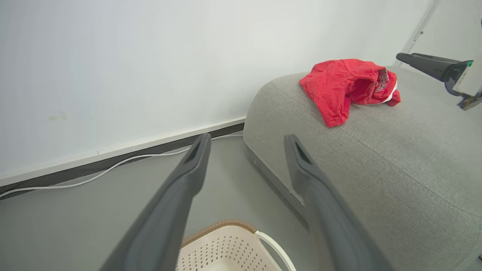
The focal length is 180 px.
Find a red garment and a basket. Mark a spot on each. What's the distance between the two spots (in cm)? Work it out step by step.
Red garment: pixel (343, 82), depth ≈ 34.8 cm
Basket: pixel (224, 247), depth ≈ 35.8 cm
Gap across the image ≈ 39.8 cm
Depth gap = 35.8 - 34.8 = 1.0 cm
Distance = √(gap across the image² + depth gap²) = √(39.8² + 1.0²) = 39.8 cm
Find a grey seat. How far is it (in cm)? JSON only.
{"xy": [399, 158], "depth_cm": 29.4}
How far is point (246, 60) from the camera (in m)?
0.570
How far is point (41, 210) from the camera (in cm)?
36.9
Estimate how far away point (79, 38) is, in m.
0.317
